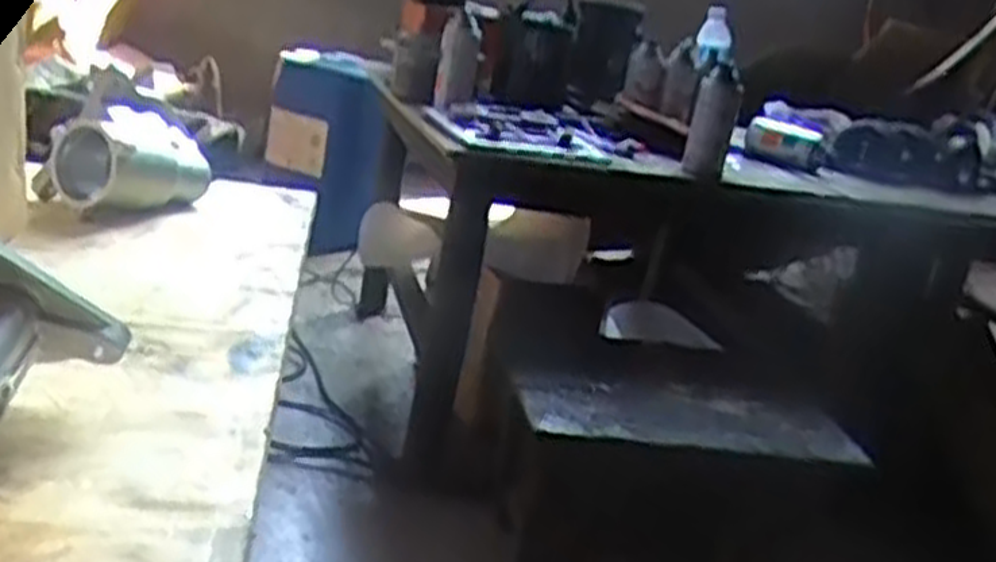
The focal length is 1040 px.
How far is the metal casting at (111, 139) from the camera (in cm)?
90.7
